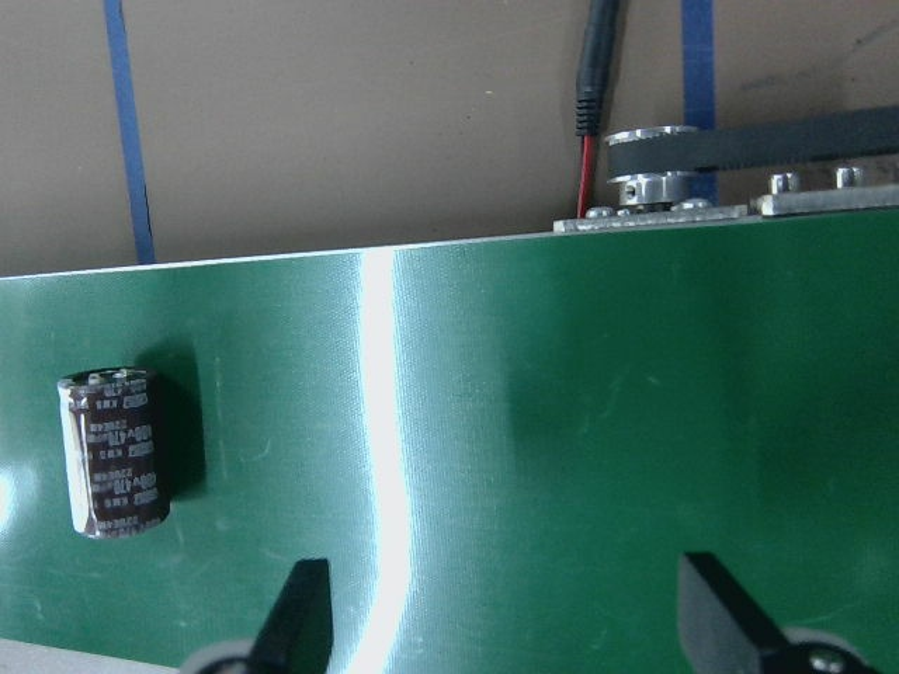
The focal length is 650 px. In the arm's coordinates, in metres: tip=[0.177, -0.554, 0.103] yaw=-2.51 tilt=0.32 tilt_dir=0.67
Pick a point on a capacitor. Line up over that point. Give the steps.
Capacitor: pixel (107, 406)
Going straight down, the gripper lands at: (530, 524)
Error right in the image ≈ -0.130 m
Error up in the image ≈ 0.033 m
Image right, in the arm's axes = (cos(yaw), sin(yaw)) = (cos(-2.51), sin(-2.51)) = (-0.807, -0.590)
Image up, in the arm's axes = (-sin(yaw), cos(yaw)) = (0.590, -0.807)
Move = error right · image right + error up · image up = -0.130 · (-0.807, -0.590) + 0.033 · (0.590, -0.807) = (0.124, 0.050) m
New position = tip + move = (0.177, -0.554) + (0.124, 0.050) = (0.301, -0.504) m
Distance to move = √(0.124² + 0.050²) = 0.134 m
Lined up to begin with (within 0.02 m)? 0.134 ≥ 0.02, so no
